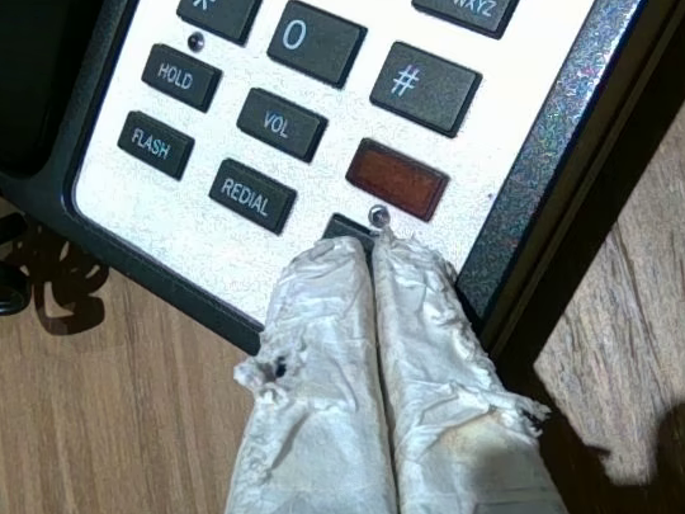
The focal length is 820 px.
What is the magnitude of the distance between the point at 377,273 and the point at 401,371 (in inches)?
0.83

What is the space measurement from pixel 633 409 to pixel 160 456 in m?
0.09

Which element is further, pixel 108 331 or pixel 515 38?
pixel 108 331

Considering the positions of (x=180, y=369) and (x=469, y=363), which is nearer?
(x=469, y=363)

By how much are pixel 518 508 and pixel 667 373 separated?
0.07 m

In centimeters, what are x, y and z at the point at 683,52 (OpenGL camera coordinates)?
(5.8, 3.5, -14.6)

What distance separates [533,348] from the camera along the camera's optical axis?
147mm

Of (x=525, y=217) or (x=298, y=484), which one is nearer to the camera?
(x=298, y=484)

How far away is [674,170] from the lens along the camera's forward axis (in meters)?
0.14

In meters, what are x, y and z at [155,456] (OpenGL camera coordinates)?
(-0.040, -0.042, -0.169)

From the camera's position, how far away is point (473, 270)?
11.8cm

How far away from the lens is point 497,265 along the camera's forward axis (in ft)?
0.38

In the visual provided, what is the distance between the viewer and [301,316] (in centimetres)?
9.8

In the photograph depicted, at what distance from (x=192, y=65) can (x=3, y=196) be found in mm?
49

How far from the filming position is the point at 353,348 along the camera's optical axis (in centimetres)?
9.3

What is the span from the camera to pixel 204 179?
13.7 centimetres

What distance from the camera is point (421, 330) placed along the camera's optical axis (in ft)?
0.32

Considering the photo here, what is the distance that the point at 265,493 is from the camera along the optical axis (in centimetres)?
7.8

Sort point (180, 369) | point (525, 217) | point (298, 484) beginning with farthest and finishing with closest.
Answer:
point (180, 369) > point (525, 217) > point (298, 484)

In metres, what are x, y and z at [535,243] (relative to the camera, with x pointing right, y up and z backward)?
(0.027, 0.002, -0.119)

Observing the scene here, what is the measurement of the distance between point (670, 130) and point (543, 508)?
0.292 ft

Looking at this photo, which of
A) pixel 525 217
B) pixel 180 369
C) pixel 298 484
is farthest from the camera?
pixel 180 369

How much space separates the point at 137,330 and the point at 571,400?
3.57 inches
